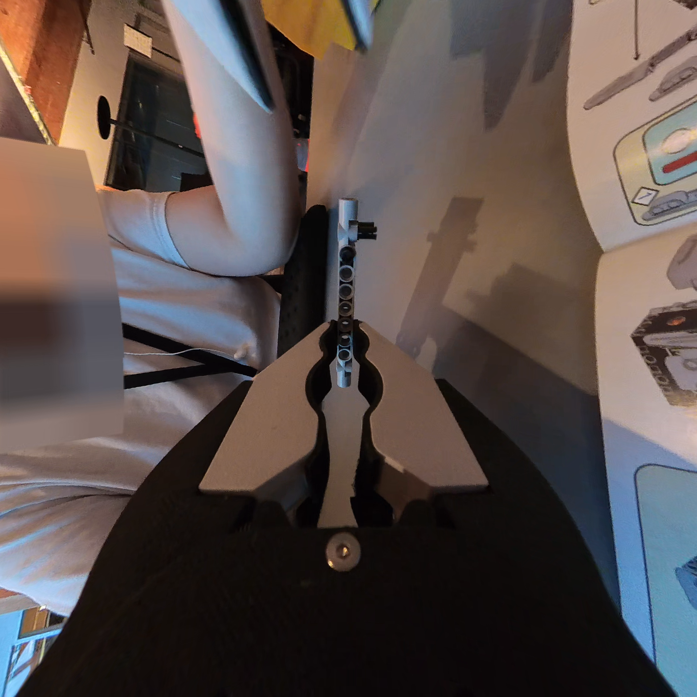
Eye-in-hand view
Operator: how far between the spot at (343, 261) and the short black pin at (365, 228)
Use cm.
Robot: 1.5
Operator: So is the spot at (556, 423) further from the camera than 20 centimetres, would you say? Answer yes or no.
Robot: No.
Operator: Which is further into the scene, the spot at (685, 355) or the short black pin at (365, 228)?
Robot: short black pin at (365, 228)
Operator: How long would a straight line from the spot at (685, 355) to the spot at (312, 443) be (cm)?
Robot: 9.3
Operator: What's the depth of the spot at (343, 261) in this frame (cm)?
Robot: 12.1
Operator: How far away does the spot at (260, 606) sit from the point where this was shot (cm)?
Robot: 4.4
Operator: Tell me the distance from the camera to the spot at (312, 443). Use cm.
Robot: 7.4
